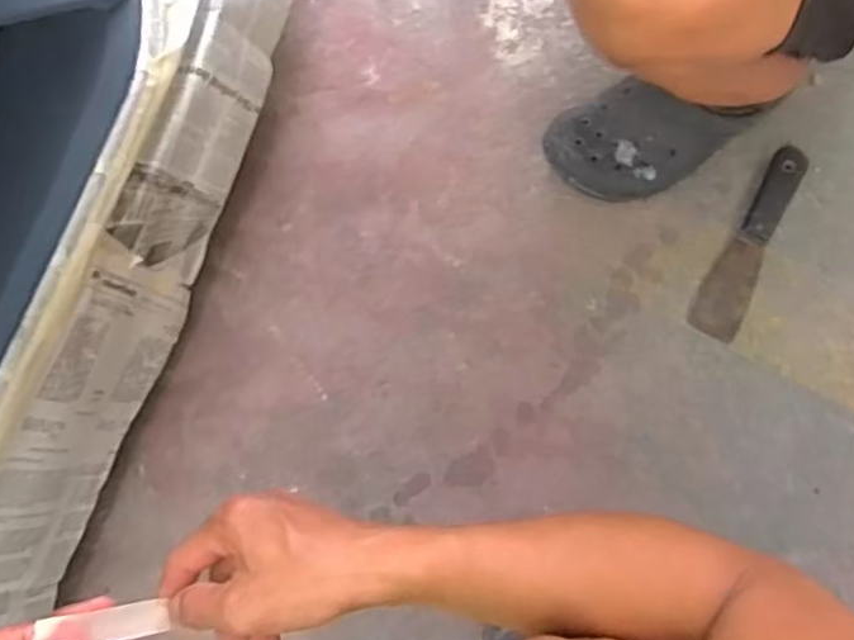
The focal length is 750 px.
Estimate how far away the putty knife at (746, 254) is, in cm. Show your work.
Opposite edges: (799, 149), (706, 333)
Real span across the view ≈ 19.7 cm
Apparent span = √((799 - 706)² + (333 - 149)²) = 206 px
Distance from the camera = focal length · real span / apparent span = 750 · 19.7 / 206 = 71.7 cm
